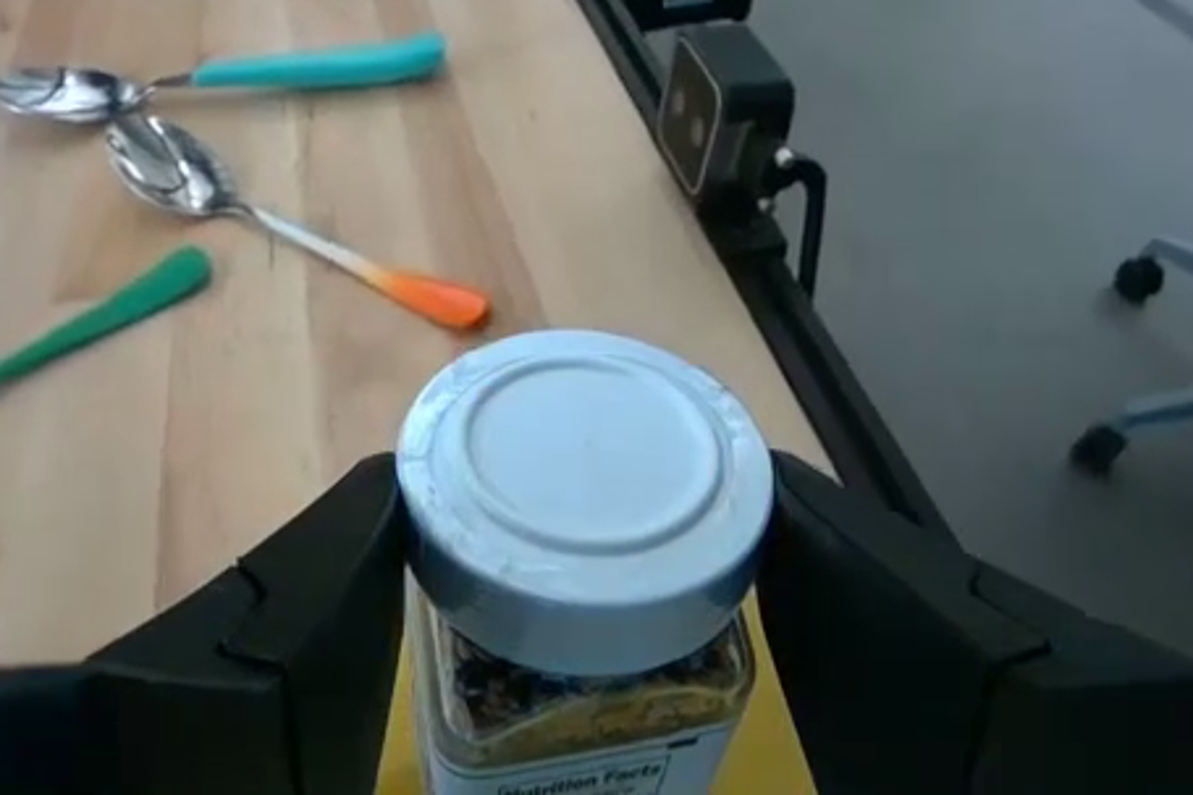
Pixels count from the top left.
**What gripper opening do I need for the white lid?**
4.0 cm

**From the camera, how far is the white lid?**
9.7 cm

